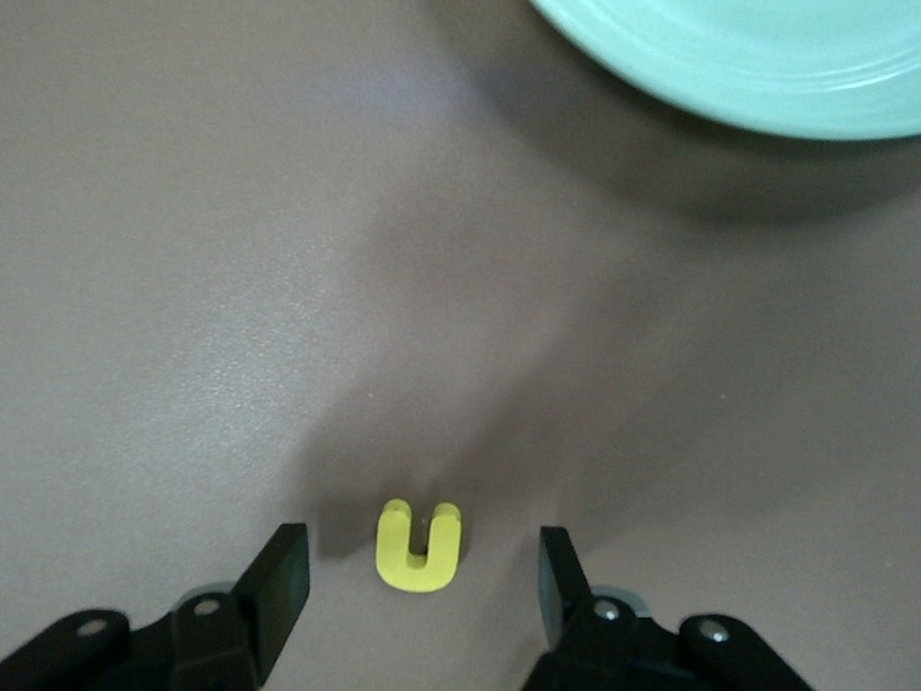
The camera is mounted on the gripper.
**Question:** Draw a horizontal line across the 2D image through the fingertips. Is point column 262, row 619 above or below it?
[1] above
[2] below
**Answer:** [2]

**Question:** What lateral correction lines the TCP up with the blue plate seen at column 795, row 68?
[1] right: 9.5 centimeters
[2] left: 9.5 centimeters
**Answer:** [1]

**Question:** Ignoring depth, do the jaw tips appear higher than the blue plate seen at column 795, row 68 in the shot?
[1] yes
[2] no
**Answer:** [2]

